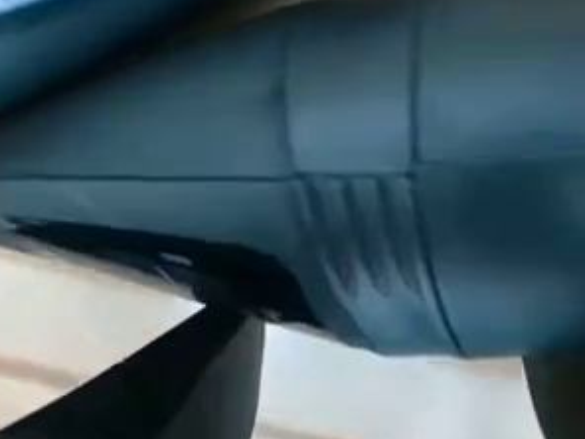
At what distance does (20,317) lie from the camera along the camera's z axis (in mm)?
148

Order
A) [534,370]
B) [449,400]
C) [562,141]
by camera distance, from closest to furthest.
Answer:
1. [562,141]
2. [534,370]
3. [449,400]

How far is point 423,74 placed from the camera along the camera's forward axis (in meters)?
0.063

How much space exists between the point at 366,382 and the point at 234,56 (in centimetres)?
8.8

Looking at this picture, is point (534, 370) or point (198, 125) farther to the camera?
point (534, 370)

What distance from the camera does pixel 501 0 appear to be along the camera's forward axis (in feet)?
0.208

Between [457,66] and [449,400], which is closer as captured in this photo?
[457,66]

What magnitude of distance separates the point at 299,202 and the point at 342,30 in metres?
0.019

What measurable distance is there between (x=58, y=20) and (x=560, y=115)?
52 millimetres

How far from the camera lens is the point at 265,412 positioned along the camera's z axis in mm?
152

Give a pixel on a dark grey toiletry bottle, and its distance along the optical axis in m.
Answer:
(493, 167), 0.062 m

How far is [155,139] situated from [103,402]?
2.8cm

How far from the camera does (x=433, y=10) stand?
0.212 ft

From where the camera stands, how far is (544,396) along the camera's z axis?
0.094 meters

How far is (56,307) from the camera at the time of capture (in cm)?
14.4

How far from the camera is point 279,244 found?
0.231 feet

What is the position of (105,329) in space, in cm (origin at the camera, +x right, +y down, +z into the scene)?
(-4.1, 2.4, 14.5)

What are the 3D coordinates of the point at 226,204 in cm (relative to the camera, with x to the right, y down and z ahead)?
(-0.7, -0.2, 7.0)
